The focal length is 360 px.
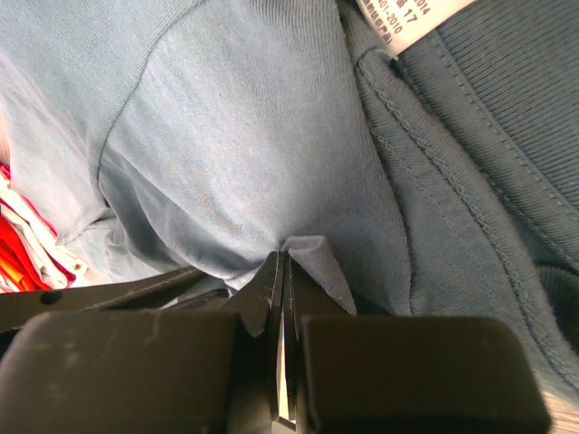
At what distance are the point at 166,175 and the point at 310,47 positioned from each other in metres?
0.103

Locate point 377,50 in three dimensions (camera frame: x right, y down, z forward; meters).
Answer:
(0.017, -0.032, 0.068)

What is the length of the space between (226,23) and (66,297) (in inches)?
6.31

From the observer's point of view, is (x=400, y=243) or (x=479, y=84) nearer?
(x=479, y=84)

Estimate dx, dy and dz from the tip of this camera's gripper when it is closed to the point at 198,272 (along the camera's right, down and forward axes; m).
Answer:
(-0.049, 0.013, 0.049)

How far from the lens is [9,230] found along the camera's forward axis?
1.743 ft

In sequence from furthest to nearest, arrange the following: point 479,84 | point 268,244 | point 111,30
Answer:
point 268,244
point 111,30
point 479,84

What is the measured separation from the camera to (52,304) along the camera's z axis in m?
0.174

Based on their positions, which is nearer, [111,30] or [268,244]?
[111,30]

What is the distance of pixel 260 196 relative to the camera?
12.2cm

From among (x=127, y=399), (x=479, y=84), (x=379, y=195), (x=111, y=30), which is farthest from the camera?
(x=111, y=30)

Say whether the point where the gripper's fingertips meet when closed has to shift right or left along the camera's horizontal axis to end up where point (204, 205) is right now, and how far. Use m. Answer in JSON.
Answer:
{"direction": "left", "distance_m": 0.034}

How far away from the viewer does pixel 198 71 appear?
0.100 meters

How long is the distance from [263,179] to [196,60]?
4.0 cm

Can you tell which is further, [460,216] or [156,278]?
[156,278]

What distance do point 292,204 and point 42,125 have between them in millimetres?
216

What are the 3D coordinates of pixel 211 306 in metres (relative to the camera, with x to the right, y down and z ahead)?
(-0.043, 0.048, 0.189)

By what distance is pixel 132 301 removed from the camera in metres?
0.183

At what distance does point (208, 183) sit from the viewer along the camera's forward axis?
0.468 ft

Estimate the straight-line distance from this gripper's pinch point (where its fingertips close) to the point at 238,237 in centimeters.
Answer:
2.2

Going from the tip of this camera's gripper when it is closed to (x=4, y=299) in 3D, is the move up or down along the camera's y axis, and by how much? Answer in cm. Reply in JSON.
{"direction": "down", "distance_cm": 2.1}

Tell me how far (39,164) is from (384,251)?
0.362 meters

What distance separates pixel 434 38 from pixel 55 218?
55.3cm

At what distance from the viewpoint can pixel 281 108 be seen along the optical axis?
0.089 metres

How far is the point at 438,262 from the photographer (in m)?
0.089

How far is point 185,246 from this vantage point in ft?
0.599

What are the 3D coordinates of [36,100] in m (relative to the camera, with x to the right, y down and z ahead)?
(-0.138, -0.063, 0.190)
